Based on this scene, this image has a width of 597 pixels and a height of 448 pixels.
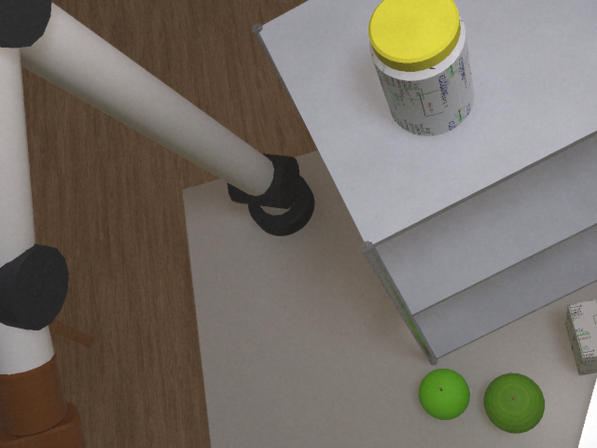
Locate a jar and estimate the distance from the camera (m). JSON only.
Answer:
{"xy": [423, 63], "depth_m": 0.520}

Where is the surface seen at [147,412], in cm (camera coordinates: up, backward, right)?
(-44.5, -183.8, -35.7)

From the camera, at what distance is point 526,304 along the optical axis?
95.2 centimetres

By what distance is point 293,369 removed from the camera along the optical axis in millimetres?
1012

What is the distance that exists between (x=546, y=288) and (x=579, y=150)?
22.5 centimetres

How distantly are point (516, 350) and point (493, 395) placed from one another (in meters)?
0.089

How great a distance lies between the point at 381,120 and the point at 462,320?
0.417 metres

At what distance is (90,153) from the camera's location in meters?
2.171

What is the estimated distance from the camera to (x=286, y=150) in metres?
1.997

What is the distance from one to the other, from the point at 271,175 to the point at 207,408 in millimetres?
321

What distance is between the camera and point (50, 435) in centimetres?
64.5

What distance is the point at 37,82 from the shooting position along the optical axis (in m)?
2.327

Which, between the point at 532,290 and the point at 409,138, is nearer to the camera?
the point at 409,138

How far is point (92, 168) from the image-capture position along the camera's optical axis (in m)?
2.150

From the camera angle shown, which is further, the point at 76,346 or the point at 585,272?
the point at 76,346

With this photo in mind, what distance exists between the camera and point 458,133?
1.992ft

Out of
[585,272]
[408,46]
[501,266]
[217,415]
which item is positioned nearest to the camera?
[408,46]

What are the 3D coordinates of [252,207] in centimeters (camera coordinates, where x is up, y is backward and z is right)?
(2.3, -107.8, -6.4)
